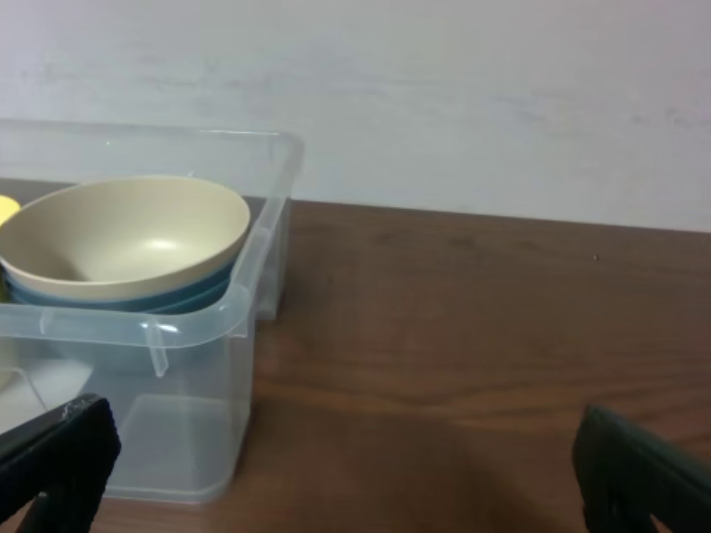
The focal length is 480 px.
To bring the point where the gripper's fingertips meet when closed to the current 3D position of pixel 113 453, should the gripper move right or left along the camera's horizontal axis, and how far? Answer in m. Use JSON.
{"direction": "left", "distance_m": 0.047}

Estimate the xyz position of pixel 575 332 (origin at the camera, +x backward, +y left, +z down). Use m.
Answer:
(-0.407, -0.183, 0.055)

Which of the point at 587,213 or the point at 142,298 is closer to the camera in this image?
the point at 142,298

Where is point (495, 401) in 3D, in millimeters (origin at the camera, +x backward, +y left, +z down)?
(-333, -96, 93)

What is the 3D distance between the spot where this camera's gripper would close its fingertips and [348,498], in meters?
0.20

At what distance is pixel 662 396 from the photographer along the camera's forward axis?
0.35 metres

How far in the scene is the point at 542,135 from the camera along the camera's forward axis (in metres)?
0.56

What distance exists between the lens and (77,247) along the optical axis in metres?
0.36

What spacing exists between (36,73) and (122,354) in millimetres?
542

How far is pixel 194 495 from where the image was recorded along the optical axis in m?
0.26

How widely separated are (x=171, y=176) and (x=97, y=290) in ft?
0.53

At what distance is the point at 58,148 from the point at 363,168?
1.069ft

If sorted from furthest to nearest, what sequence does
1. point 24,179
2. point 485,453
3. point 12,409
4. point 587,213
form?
1. point 587,213
2. point 24,179
3. point 485,453
4. point 12,409

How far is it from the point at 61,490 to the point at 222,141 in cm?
35.8

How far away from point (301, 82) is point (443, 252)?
0.824ft

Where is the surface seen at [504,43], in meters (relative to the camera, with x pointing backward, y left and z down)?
(-0.515, -0.159, -0.238)

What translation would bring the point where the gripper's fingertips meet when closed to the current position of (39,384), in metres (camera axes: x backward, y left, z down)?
(-0.112, 0.137, 0.018)

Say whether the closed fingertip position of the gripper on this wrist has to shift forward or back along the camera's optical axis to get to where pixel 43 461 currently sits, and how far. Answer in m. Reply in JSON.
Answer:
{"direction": "back", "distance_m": 0.018}

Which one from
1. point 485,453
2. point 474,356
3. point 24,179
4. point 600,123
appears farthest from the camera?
point 600,123

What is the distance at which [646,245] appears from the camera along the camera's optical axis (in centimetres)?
55.7

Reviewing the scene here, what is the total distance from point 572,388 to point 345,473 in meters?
0.18

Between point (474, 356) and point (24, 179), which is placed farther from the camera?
point (24, 179)

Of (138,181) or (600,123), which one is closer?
(138,181)

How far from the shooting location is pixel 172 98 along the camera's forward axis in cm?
56.2

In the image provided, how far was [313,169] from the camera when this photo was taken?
1.953 feet

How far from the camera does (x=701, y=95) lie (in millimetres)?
529

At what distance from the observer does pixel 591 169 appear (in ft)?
1.88
